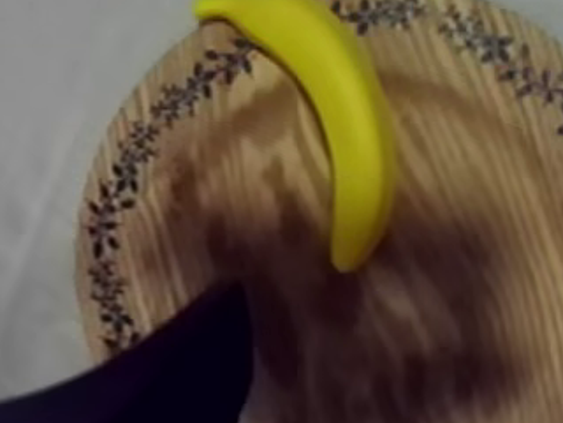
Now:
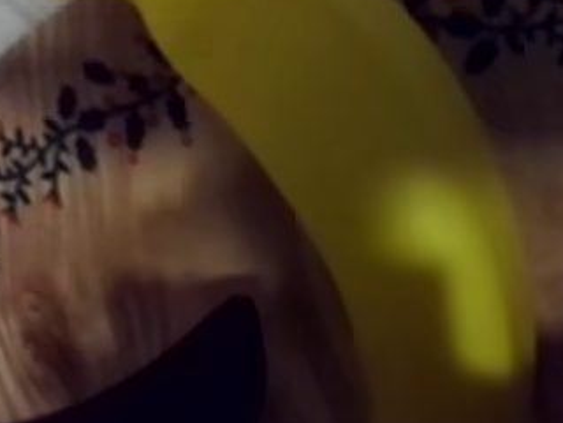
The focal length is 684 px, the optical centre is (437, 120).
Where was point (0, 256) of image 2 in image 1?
[161, 146]
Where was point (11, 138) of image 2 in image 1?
[169, 89]
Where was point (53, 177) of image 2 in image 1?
[191, 103]
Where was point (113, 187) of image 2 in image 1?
[219, 104]
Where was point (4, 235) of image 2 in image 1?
[164, 136]
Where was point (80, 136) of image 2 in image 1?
[203, 83]
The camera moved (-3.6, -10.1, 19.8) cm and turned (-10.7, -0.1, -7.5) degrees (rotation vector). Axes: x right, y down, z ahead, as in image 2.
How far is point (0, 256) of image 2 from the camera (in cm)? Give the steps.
Match in image 1: (161, 146)
Lens distortion: too large to triangulate
Estimated depth ≈ 13.9 cm
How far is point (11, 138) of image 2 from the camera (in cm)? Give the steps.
Match in image 1: (169, 89)
Lens distortion: too large to triangulate
Estimated depth ≈ 13.4 cm
